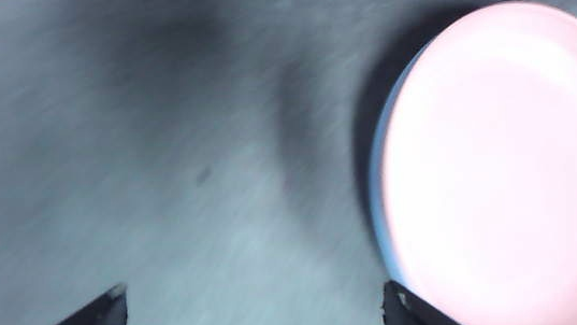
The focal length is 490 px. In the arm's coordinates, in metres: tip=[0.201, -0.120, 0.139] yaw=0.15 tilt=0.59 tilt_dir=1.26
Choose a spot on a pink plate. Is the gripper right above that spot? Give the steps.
Pink plate: pixel (488, 149)
Going straight down, the gripper lands at: (189, 280)
Gap right in the image ≈ 0.170 m
Gap up in the image ≈ 0.071 m
Image right, in the arm's axes = (cos(yaw), sin(yaw)) = (cos(0.15), sin(0.15)) = (0.989, 0.149)
Image up, in the arm's axes = (-sin(yaw), cos(yaw)) = (-0.149, 0.989)
Move = gap right × image right + gap up × image up = 0.170 × (0.989, 0.149) + 0.071 × (-0.149, 0.989) = (0.158, 0.096) m
Target = tip + move = (0.201, -0.120) + (0.158, 0.096) = (0.359, -0.024) m
Length of the move = √(0.158² + 0.096²) = 0.185 m
Lined up (within 0.02 m)? 0.185 ≥ 0.02, so no
